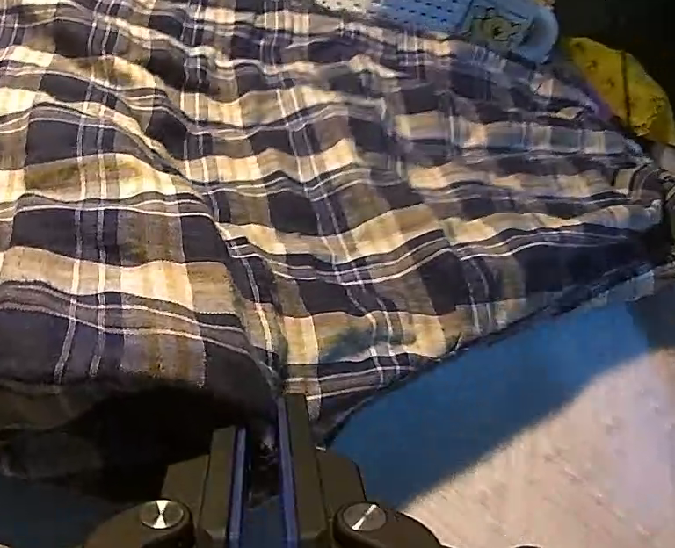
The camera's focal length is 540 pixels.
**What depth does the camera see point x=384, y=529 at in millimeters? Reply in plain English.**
Point x=384, y=529 appears at a camera distance of 75 mm.

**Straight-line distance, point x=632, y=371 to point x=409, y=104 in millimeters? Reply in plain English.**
The estimated distance from point x=409, y=104 to point x=632, y=371 is 171 mm.

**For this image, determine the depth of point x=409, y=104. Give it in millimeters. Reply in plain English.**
In camera coordinates, point x=409, y=104 has a depth of 267 mm.

